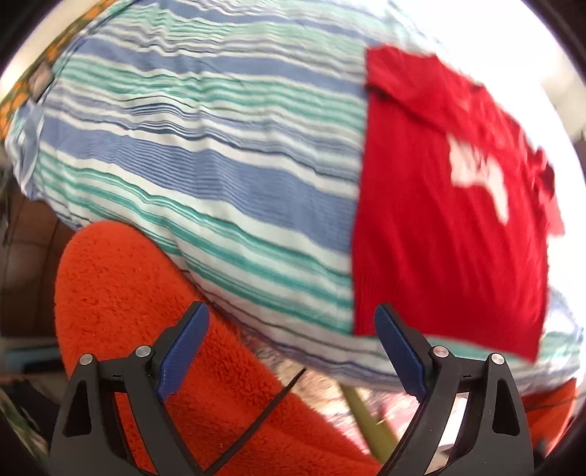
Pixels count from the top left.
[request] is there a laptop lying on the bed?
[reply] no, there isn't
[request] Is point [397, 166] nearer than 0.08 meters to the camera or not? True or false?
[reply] False
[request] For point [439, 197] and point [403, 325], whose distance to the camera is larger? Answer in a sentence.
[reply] Point [439, 197] lies farther out.
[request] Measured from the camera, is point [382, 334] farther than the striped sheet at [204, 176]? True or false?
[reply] False
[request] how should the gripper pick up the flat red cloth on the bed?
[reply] pinch a loose edge of the cloth and lift slowly, so the sheet underneath isn't grabbed too.
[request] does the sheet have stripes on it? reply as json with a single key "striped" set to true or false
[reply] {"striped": true}
